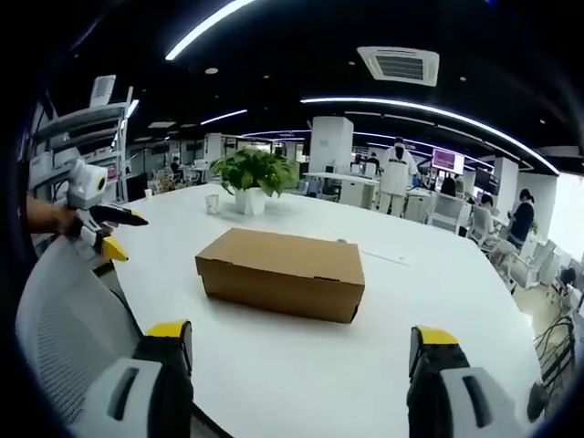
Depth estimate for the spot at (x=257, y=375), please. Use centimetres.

The depth of the spot at (x=257, y=375) is 20.6 centimetres.

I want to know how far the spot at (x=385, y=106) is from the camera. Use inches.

The distance between the lens and the spot at (x=385, y=106) is 144.7 inches.

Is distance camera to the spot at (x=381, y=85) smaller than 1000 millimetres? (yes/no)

no

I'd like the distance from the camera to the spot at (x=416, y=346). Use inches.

Seen from the camera, the spot at (x=416, y=346) lies at a depth of 2.9 inches.

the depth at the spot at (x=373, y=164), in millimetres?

The camera sees the spot at (x=373, y=164) at a depth of 4854 millimetres.

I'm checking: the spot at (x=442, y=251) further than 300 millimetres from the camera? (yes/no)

yes

